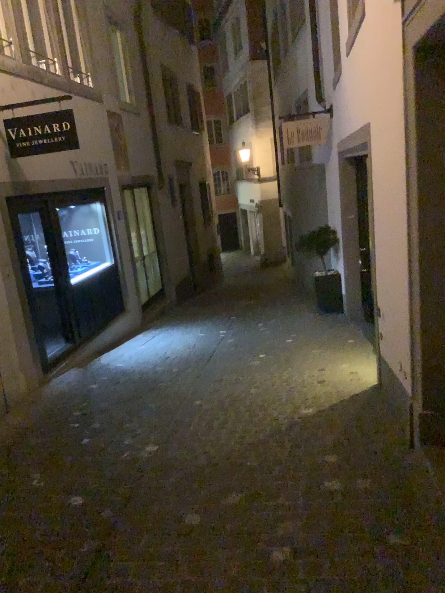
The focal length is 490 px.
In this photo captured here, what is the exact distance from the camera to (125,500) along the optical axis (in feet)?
9.66

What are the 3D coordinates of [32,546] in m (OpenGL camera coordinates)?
(-0.97, -1.32, -2.54)

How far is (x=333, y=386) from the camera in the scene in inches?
171

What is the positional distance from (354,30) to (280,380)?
320 centimetres

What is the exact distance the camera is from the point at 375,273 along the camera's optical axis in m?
3.91

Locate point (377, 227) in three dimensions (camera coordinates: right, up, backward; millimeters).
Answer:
(1136, 458, -3592)

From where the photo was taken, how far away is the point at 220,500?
2830 millimetres

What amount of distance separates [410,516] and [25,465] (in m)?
2.52

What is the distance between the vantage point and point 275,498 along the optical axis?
2783 mm

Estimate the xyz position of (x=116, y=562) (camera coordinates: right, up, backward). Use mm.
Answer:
(-514, -1329, -2406)

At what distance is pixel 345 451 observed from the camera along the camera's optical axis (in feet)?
10.6

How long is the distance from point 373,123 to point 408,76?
0.90 metres

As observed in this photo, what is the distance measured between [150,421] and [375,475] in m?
1.96

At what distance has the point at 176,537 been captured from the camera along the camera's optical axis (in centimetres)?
254

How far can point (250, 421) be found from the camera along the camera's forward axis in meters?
3.93

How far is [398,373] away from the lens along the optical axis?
3.34 meters

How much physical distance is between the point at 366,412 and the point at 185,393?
5.85ft

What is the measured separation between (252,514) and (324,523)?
0.38m
